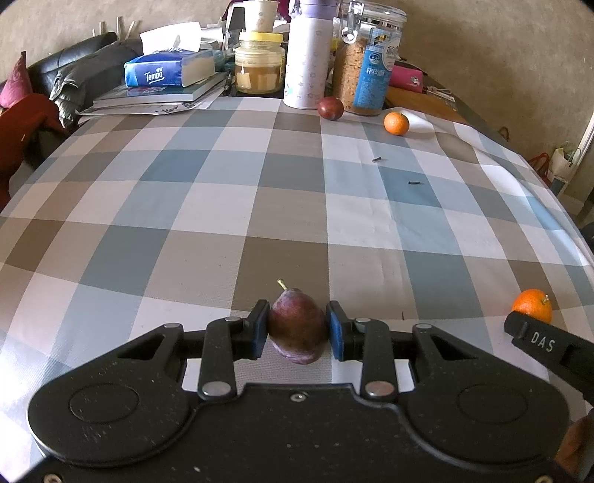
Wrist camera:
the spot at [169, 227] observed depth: 8.2 inches.
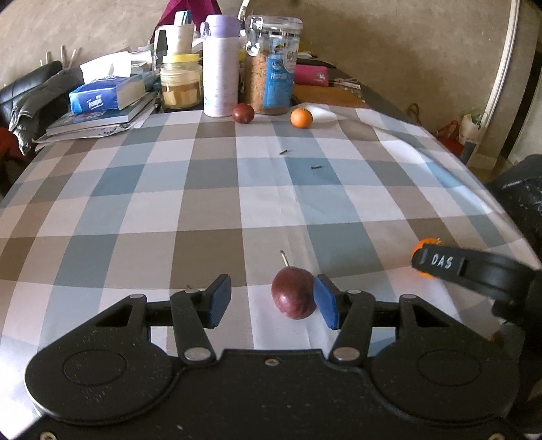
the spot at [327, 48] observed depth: 50.0 inches.
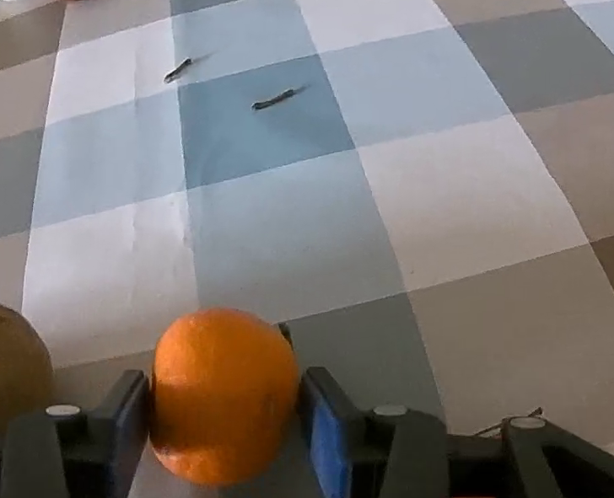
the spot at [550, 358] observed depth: 6.7 inches.
